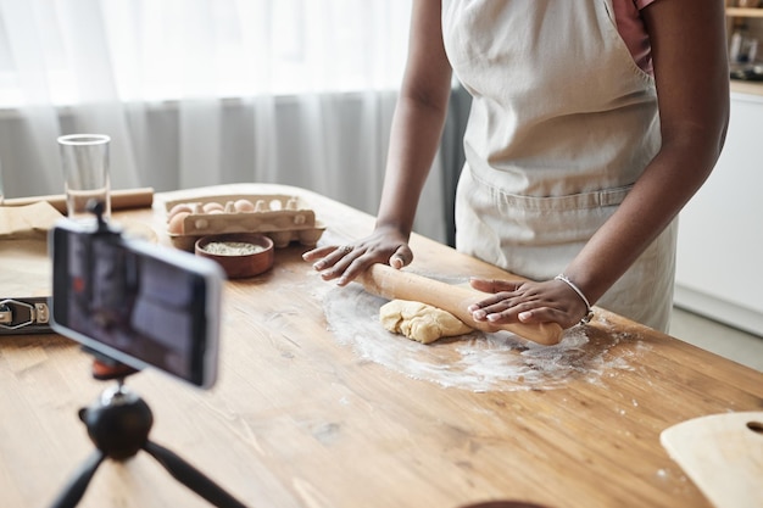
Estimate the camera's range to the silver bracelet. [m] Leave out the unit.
1.51
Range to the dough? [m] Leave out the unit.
1.49
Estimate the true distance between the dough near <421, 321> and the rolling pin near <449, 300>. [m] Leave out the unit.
0.05
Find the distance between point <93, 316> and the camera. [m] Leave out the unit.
1.10
